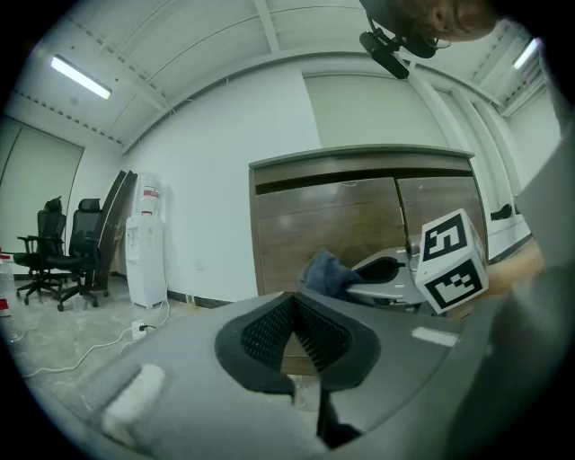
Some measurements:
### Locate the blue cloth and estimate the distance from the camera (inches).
(328, 273), 7 inches

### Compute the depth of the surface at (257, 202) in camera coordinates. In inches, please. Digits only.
13

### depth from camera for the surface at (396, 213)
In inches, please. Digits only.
11

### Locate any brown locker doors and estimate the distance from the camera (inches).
(351, 221), 11 inches

